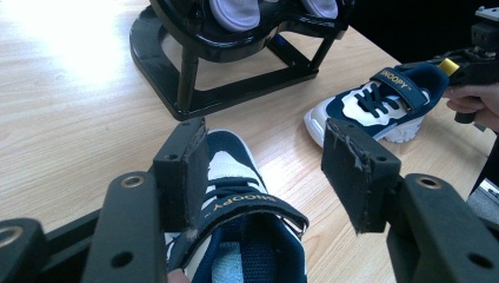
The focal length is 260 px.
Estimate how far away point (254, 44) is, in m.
0.249
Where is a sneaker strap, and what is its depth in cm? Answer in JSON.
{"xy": [392, 78], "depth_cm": 34.2}
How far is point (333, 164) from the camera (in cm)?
10.5
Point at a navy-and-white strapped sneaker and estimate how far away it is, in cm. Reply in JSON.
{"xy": [387, 106], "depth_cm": 33.0}
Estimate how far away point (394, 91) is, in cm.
33.6
